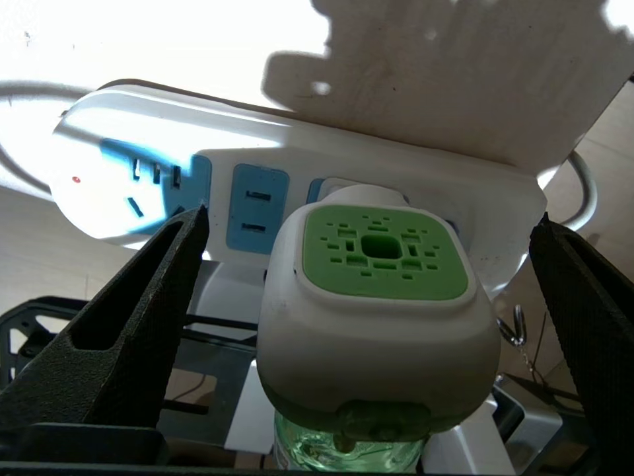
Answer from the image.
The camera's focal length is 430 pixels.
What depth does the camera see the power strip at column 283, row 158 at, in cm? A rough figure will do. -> 15 centimeters
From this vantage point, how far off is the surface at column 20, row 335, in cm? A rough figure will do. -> 42 centimeters
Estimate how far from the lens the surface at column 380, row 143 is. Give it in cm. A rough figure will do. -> 16 centimeters
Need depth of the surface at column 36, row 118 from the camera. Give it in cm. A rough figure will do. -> 17 centimeters
